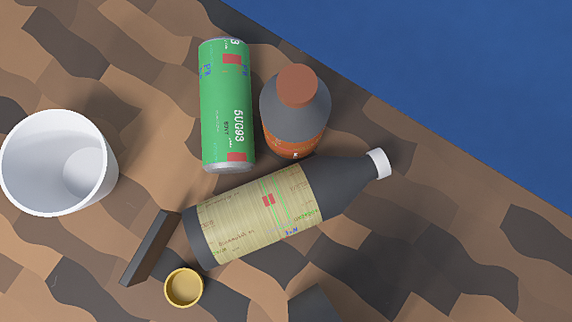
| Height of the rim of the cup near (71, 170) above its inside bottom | 75 millimetres |
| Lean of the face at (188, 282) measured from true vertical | 90° |
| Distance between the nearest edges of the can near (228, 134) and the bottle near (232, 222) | 13 millimetres |
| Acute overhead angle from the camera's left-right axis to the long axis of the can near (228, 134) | 86° |
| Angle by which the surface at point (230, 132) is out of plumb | 78° |
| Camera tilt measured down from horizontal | 81° |
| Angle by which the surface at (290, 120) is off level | 62° |
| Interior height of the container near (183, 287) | 16 millimetres |
